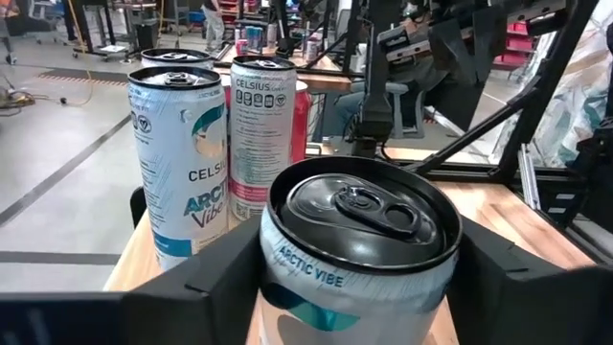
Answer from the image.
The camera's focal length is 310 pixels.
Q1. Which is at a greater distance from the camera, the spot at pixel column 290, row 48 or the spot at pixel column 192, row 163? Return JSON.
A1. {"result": "spot at pixel column 290, row 48"}

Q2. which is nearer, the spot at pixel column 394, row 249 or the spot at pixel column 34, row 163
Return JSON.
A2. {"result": "spot at pixel column 394, row 249"}

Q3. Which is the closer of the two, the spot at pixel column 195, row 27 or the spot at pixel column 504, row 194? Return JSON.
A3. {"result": "spot at pixel column 504, row 194"}

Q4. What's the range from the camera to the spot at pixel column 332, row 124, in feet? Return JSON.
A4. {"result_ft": 6.8}

